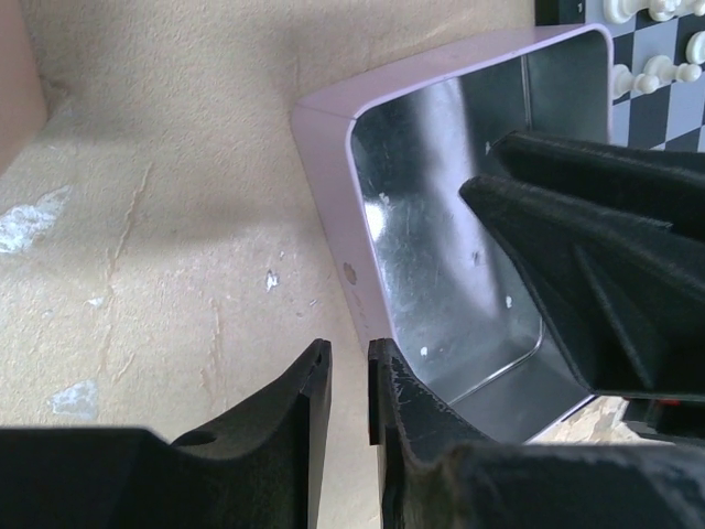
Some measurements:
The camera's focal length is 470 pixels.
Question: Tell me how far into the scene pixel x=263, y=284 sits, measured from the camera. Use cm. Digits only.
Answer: 20.1

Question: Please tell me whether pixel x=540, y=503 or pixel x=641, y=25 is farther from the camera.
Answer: pixel x=641, y=25

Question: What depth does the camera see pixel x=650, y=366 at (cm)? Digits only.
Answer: 12.9

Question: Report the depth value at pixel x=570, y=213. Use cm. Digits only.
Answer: 12.3

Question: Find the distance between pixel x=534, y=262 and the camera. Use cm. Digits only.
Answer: 14.3

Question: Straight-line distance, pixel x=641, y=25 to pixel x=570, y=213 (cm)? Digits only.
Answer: 15.8

